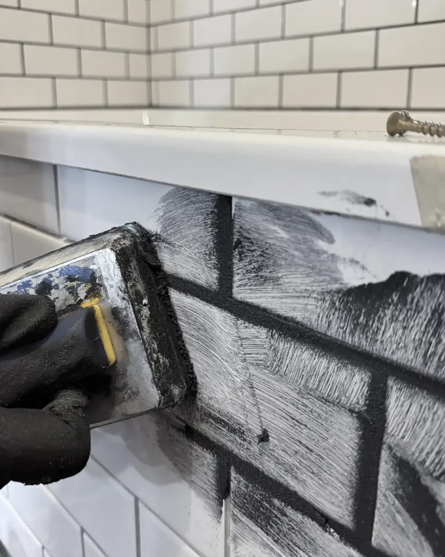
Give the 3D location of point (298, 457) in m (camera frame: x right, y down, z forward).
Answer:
(0.05, 0.12, 0.35)

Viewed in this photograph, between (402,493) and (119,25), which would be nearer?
(402,493)

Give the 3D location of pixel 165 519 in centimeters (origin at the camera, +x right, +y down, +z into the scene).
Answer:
(-5, 23, 49)

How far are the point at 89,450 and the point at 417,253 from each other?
0.25m

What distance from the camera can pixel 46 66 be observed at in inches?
41.3

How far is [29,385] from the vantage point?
38cm

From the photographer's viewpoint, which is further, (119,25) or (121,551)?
(119,25)

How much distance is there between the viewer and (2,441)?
318 mm

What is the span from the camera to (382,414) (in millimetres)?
296

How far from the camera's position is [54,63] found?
1058mm

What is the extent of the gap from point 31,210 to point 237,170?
39cm

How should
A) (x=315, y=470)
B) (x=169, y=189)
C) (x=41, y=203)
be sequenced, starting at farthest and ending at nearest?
(x=41, y=203), (x=169, y=189), (x=315, y=470)

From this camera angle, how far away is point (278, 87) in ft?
3.26

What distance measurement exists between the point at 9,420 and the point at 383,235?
0.84 feet

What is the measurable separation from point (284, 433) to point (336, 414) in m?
0.05

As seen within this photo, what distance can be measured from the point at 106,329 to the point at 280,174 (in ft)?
0.65

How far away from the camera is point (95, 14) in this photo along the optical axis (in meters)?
1.09

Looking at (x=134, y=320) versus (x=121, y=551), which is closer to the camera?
(x=134, y=320)

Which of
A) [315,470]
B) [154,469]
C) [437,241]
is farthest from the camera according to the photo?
[154,469]

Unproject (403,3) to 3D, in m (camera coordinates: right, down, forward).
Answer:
(0.28, -0.42, 0.79)

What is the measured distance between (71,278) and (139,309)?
0.22 feet

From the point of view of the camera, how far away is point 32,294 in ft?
1.46

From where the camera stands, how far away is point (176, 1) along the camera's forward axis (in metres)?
1.13
